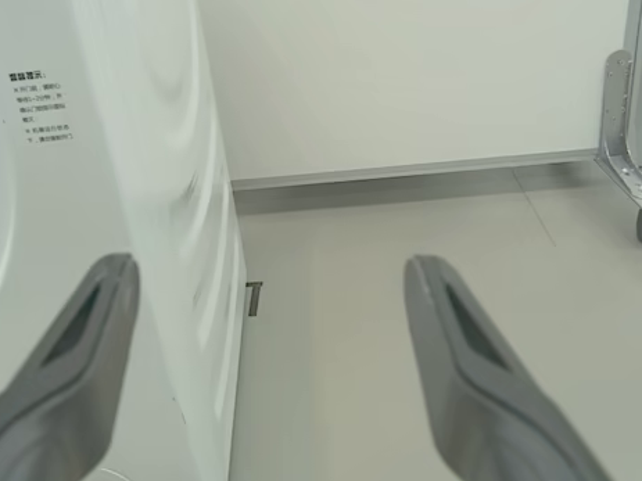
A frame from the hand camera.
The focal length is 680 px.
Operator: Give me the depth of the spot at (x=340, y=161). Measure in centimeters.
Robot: About 106.0 cm.
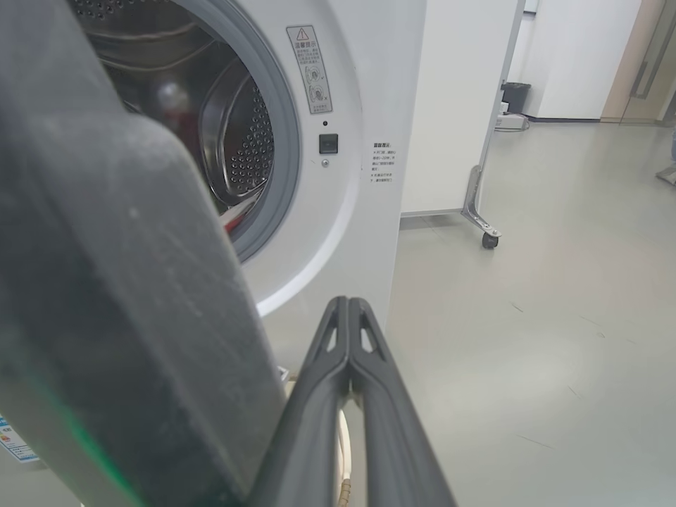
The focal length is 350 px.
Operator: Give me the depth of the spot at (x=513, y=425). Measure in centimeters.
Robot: About 58.9 cm.
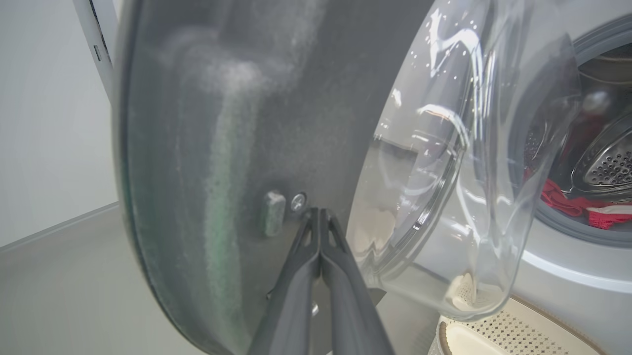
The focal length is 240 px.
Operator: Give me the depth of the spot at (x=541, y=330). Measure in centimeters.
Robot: About 45.6 cm.
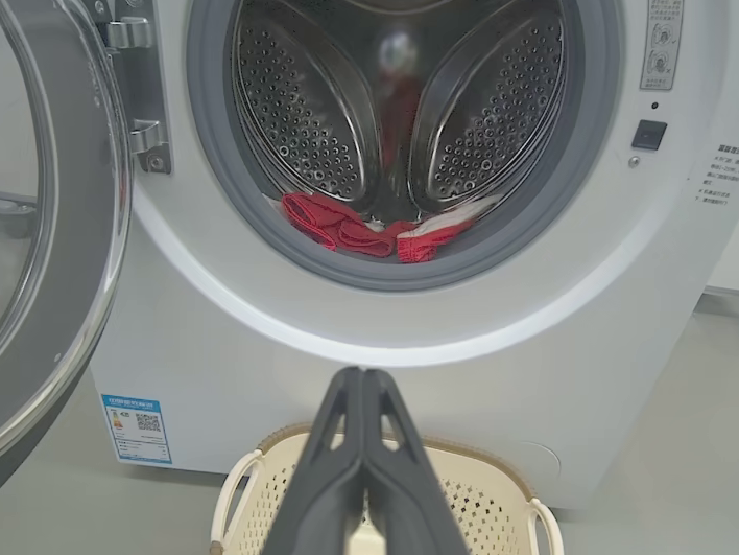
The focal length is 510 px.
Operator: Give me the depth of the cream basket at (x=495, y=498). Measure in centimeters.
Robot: About 51.6 cm.
